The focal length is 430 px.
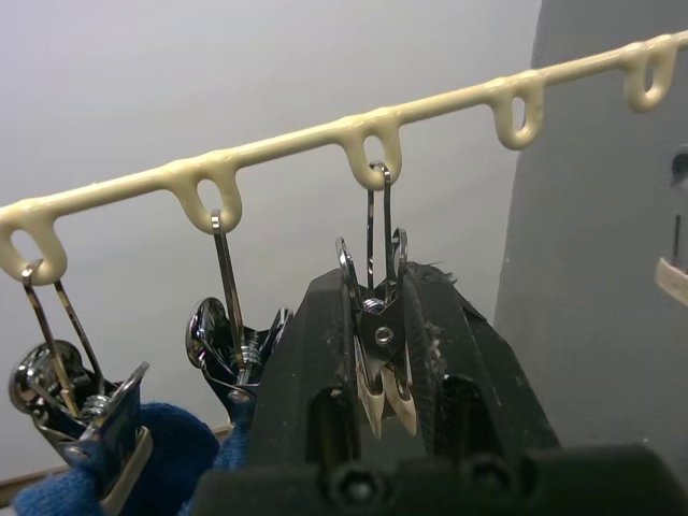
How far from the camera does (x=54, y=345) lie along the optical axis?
0.382 feet

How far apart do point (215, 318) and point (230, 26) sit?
0.657 metres

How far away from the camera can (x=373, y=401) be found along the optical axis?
0.345 ft

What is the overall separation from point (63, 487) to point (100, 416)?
31 mm

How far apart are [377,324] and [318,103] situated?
0.698m

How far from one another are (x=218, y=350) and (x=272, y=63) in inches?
26.23

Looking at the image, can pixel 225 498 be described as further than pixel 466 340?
No

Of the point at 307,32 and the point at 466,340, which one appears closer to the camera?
the point at 466,340

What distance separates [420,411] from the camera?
7.4 cm

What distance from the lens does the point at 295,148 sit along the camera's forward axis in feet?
0.356

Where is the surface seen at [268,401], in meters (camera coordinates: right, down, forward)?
(-0.012, 0.023, 0.065)

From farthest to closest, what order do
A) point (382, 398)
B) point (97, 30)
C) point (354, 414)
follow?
point (97, 30)
point (382, 398)
point (354, 414)

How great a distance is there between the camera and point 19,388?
11.5 cm

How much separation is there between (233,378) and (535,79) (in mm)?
116

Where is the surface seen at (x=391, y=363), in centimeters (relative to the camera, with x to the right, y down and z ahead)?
(1.1, 2.7, 10.3)

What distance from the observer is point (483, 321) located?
7.6 centimetres

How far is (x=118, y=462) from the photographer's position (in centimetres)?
11.5

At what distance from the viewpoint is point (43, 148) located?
644 millimetres

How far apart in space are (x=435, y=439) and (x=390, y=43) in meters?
0.772

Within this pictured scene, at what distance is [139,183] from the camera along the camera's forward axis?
10.2cm

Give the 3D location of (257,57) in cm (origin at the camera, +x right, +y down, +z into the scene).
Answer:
(-14.4, -31.7, 68.0)

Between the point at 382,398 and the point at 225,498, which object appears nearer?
the point at 225,498

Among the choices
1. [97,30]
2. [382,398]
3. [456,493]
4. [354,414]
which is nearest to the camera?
[456,493]
